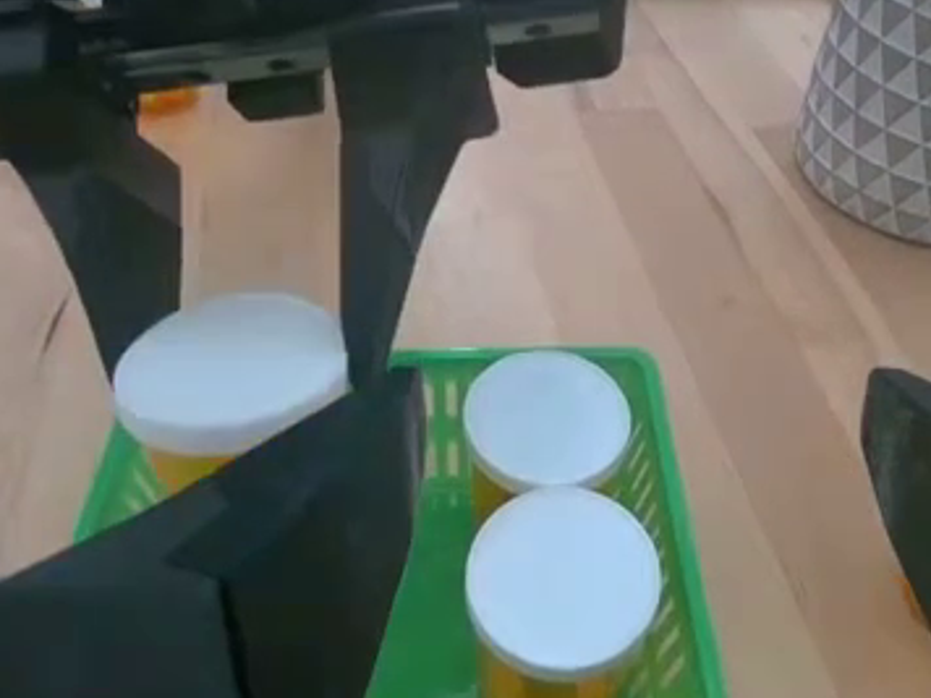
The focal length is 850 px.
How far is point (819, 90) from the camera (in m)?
0.411
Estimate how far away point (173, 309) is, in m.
0.192
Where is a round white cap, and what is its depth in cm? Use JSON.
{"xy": [560, 568], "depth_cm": 19.3}
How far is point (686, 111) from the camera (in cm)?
47.4
